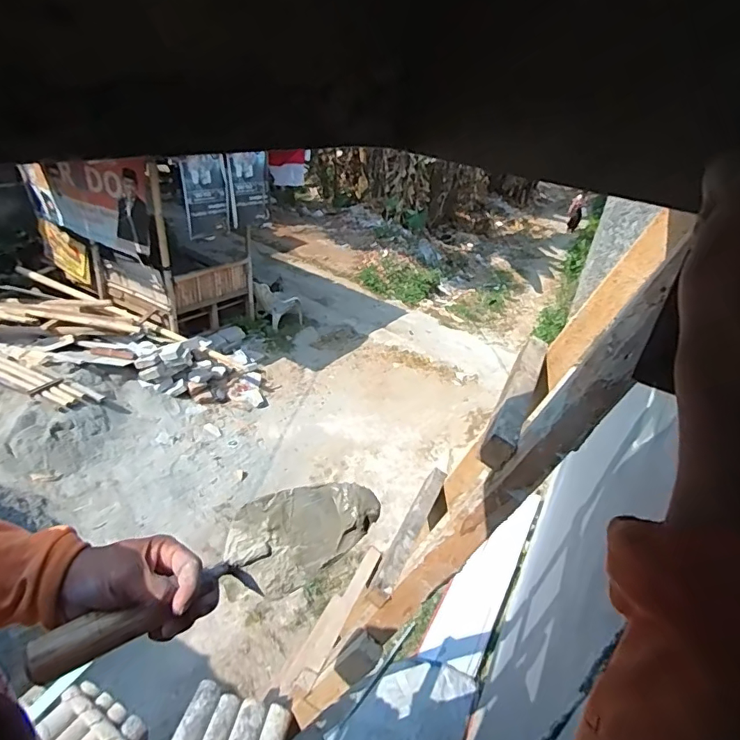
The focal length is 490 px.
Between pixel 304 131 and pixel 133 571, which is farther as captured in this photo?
pixel 133 571

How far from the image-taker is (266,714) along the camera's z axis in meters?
1.267

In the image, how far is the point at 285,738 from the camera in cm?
125.5

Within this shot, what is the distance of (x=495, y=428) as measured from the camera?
0.717 metres

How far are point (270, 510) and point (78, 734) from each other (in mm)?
1224

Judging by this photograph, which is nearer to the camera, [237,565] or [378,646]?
[237,565]

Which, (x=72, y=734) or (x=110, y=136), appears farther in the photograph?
(x=72, y=734)

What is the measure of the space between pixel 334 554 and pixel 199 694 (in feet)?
3.821

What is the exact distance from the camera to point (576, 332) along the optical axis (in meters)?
0.923

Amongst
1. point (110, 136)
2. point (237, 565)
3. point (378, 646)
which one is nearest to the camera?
point (110, 136)

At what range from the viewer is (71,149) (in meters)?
0.137

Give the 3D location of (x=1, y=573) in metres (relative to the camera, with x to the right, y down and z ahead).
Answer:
(-0.283, 0.157, 0.373)

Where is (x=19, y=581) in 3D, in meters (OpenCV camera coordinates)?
(-0.269, 0.162, 0.373)

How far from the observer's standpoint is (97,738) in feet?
3.957

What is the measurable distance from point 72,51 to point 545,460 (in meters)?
0.671

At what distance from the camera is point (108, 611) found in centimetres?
38.2

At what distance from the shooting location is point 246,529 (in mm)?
472

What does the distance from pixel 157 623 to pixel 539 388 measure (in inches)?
26.64

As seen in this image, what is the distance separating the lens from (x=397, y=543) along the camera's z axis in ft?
3.481

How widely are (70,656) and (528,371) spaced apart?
0.757 meters

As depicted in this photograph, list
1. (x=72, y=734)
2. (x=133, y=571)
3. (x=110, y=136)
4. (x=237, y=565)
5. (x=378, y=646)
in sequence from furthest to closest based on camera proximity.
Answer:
(x=72, y=734) > (x=378, y=646) > (x=237, y=565) > (x=133, y=571) > (x=110, y=136)

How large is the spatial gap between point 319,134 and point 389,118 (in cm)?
6.9

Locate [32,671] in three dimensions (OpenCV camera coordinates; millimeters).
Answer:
(-243, 217, 350)
